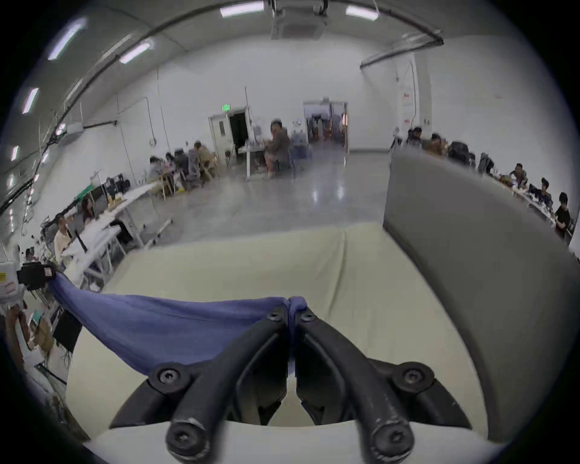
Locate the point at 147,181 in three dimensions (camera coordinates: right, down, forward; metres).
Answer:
(-3.750, -1.352, 3.390)

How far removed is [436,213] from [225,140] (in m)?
6.804

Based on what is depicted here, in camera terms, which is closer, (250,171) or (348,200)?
(348,200)

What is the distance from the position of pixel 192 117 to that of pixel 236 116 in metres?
1.738

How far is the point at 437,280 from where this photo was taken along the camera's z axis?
0.539 meters

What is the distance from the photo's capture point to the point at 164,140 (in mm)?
5113

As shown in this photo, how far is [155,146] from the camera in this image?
16.847ft

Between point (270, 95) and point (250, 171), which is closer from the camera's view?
point (250, 171)

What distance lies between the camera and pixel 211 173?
466.9 centimetres

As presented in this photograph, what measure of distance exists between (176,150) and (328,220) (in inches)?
168.97

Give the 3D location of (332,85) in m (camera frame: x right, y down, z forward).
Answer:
(1.565, -5.434, 4.718)

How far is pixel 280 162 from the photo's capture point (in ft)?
13.330

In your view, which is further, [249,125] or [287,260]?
[249,125]

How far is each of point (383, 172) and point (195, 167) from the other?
4796 mm

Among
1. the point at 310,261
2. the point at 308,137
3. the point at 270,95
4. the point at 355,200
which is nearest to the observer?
the point at 310,261

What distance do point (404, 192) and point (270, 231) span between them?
1.527 metres

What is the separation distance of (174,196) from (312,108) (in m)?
5.622

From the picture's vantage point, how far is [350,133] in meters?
5.803

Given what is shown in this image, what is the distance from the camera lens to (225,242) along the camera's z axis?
3.334 ft

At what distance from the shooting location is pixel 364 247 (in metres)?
0.839

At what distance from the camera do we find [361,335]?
47.3 cm

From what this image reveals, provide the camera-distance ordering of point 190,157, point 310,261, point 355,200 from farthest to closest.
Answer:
1. point 190,157
2. point 355,200
3. point 310,261

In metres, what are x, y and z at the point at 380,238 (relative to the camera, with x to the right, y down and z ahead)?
(0.514, 0.033, 0.887)
